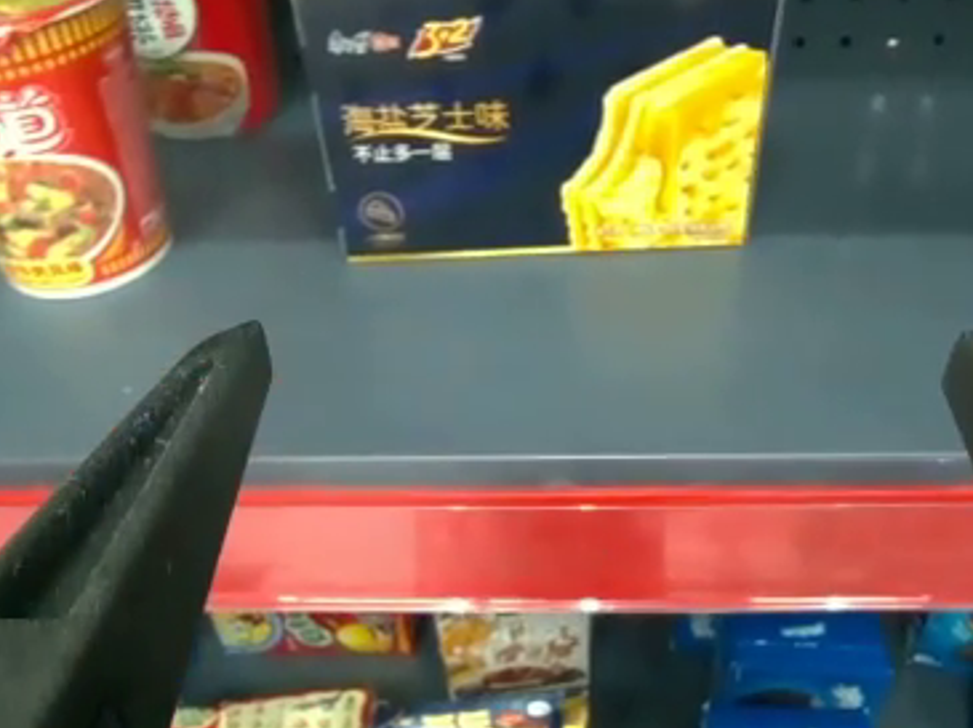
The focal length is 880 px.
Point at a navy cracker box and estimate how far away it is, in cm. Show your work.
Location: (542, 84)
Edges: (316, 110), (766, 95)
Size in pixels = sqrt((766 - 316)^2 + (110 - 95)^2) = 450 px
Physical size ≈ 14.8 cm
Distance = focal length * physical size / size in pixels = 880 * 14.8 / 450 = 28.9 cm
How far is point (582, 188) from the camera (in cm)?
31.0
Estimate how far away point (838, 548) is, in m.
0.255
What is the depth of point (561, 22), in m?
0.273
